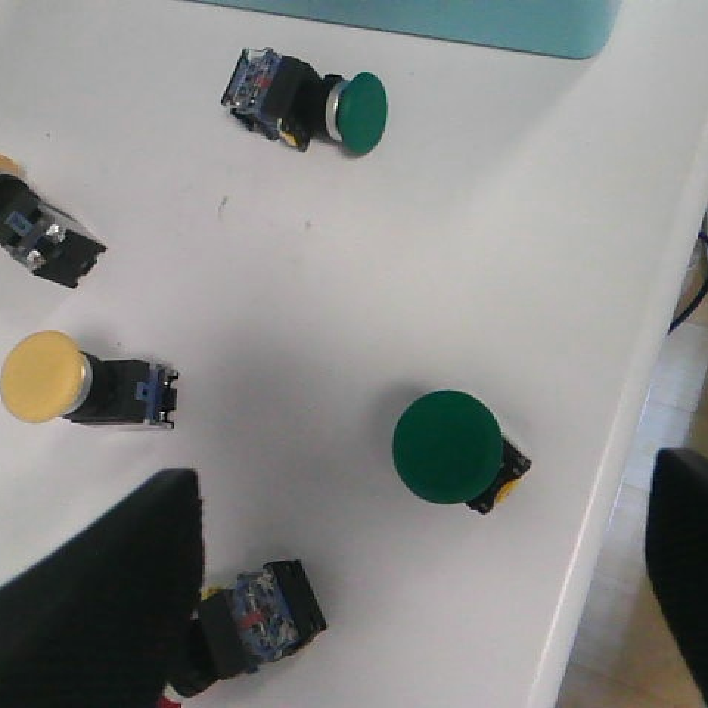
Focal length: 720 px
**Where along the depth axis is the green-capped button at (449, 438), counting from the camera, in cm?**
The camera is 24.3cm from the green-capped button at (449, 438).

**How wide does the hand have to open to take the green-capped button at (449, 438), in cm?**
The green-capped button at (449, 438): about 3.7cm.

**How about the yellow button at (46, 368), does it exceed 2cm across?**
Yes.

